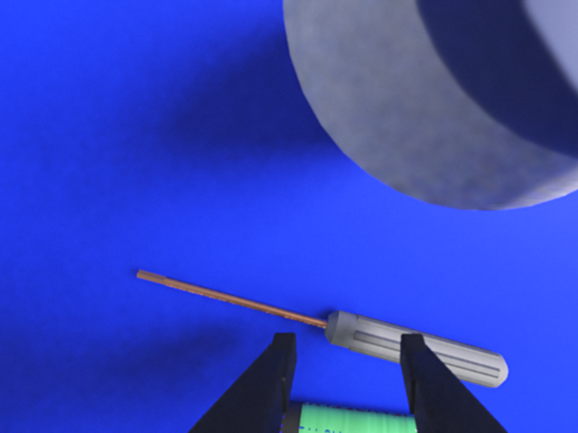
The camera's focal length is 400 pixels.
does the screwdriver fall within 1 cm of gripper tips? no
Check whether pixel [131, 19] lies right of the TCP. no
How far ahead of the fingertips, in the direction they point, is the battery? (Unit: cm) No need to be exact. 2
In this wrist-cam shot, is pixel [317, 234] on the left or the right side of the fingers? left
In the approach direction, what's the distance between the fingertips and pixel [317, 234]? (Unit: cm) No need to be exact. 3
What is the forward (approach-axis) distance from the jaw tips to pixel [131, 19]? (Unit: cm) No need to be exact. 3
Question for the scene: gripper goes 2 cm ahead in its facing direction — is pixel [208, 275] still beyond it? yes
